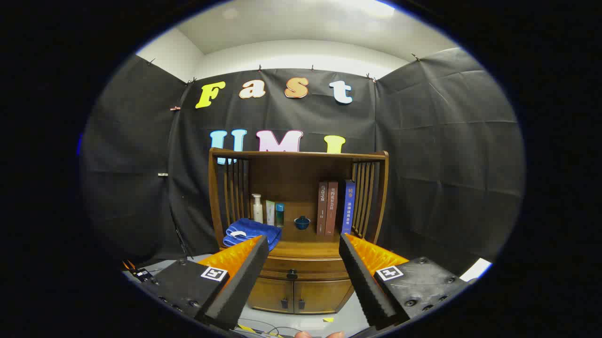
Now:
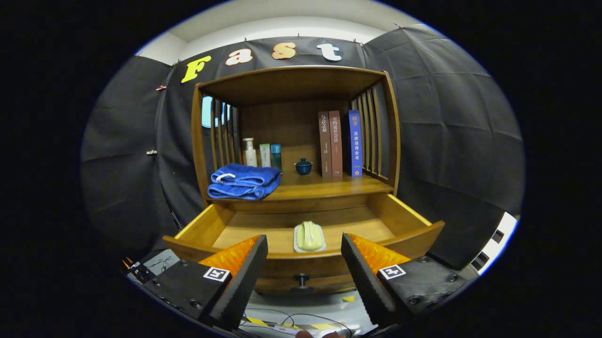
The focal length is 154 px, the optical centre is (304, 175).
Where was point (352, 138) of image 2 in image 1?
[345, 207]
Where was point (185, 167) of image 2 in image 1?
[194, 195]
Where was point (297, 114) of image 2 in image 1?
[301, 173]
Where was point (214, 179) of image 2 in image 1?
[228, 233]
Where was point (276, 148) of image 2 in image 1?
[280, 207]
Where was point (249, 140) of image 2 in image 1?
[257, 196]
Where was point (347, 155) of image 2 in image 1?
[339, 219]
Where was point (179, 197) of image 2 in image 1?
[185, 219]
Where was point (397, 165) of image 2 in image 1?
[374, 239]
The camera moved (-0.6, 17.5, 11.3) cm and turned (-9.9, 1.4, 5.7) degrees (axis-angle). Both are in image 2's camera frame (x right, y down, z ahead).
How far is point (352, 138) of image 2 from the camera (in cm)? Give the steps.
Match in image 1: (345, 207)
Lens distortion: too large to triangulate
Estimated depth ≈ 50.4 cm
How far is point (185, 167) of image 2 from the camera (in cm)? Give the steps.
Match in image 1: (194, 195)
Lens distortion: too large to triangulate
Estimated depth ≈ 95.9 cm
